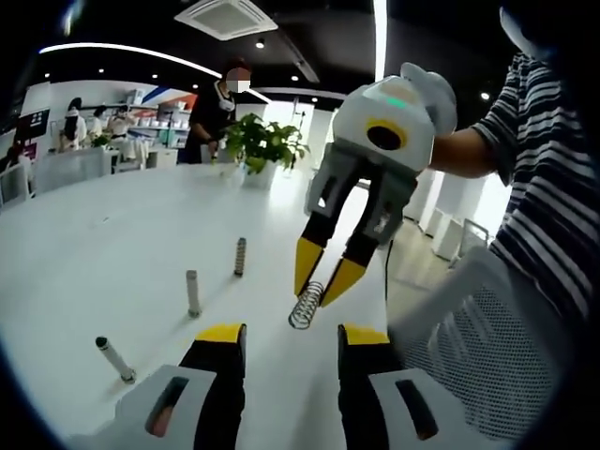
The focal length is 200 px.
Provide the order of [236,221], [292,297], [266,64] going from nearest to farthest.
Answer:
1. [292,297]
2. [236,221]
3. [266,64]

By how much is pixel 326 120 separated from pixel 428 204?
3453 millimetres

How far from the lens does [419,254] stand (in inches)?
119.70

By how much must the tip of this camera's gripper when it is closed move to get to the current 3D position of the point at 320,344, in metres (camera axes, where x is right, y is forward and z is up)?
(0.022, 0.078, -0.065)

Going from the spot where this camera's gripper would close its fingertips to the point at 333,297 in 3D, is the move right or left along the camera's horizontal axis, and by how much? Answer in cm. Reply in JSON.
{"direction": "right", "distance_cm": 2.5}

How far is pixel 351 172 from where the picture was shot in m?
0.152

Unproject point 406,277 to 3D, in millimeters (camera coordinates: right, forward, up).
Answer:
(1381, 2194, -574)

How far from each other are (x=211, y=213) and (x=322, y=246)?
1.292 ft

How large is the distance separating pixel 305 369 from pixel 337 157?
0.643 feet

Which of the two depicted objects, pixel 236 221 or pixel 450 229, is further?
pixel 450 229

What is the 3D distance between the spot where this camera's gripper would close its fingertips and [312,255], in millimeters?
56

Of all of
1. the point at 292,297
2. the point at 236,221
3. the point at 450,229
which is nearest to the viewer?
the point at 292,297

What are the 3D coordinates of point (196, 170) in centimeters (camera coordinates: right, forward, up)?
(-57.9, 100.1, 35.9)

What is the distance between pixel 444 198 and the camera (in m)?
3.933

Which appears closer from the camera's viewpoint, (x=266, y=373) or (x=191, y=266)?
(x=266, y=373)

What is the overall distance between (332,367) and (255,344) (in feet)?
0.270

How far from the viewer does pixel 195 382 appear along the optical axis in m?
0.048

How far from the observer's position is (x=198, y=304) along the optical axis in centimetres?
18.5

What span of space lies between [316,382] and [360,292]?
17.8cm

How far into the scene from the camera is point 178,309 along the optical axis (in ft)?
0.608

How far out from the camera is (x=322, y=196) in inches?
6.14

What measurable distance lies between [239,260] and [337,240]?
0.916 feet

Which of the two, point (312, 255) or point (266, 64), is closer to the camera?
point (312, 255)

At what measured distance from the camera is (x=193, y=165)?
113.2 cm

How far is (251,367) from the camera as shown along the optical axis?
151mm

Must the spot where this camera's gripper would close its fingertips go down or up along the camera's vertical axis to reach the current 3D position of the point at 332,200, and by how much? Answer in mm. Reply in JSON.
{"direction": "up", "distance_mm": 84}

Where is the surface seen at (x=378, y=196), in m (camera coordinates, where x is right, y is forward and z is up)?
(0.065, 0.149, 0.029)
